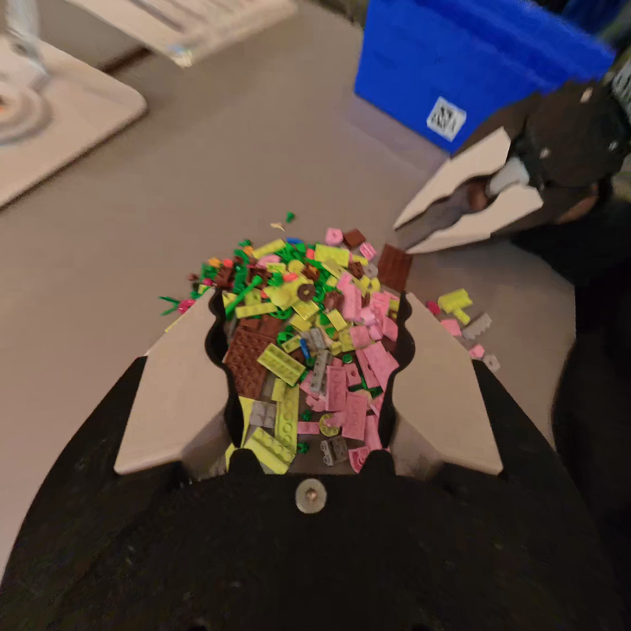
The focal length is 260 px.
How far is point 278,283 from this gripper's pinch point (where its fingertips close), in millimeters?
72

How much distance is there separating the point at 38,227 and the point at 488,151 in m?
0.362

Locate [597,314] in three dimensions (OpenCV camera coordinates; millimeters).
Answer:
(304, -1, 285)

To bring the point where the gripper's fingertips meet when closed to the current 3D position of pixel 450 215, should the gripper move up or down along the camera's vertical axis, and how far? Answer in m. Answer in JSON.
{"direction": "up", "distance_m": 0.106}

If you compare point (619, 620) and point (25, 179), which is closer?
point (619, 620)

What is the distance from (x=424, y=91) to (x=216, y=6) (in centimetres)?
34.2

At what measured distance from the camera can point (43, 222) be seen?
8.46 inches

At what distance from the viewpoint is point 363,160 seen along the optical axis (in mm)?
327

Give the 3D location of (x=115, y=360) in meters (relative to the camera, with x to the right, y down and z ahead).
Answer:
(-0.141, 0.031, 0.187)

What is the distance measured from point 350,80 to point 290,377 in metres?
0.445

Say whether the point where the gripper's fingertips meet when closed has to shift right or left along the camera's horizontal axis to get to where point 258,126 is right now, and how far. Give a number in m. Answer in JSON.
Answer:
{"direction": "left", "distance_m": 0.067}

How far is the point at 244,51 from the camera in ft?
1.197

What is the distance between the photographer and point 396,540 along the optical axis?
45 millimetres

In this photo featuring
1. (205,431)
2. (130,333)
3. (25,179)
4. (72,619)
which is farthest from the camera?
(25,179)

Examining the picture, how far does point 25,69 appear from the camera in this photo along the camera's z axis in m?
0.263

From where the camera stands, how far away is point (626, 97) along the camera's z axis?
6.75 inches

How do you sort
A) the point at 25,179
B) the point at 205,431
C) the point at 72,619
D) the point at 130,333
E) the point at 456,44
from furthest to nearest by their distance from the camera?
the point at 456,44 → the point at 25,179 → the point at 130,333 → the point at 205,431 → the point at 72,619

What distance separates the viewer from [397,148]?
350mm

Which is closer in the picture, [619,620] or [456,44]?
[619,620]

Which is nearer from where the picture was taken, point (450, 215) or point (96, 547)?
point (96, 547)

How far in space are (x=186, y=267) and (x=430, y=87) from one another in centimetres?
35.7

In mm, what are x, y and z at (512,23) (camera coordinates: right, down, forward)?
(282, -418, 379)

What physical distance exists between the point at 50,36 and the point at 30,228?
0.272 meters

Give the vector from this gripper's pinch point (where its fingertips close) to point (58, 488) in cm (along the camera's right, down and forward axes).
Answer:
(-5.3, 5.0, -9.8)

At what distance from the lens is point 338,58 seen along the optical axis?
409mm

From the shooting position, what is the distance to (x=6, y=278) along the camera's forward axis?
193 mm

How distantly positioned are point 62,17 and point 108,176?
0.866 ft
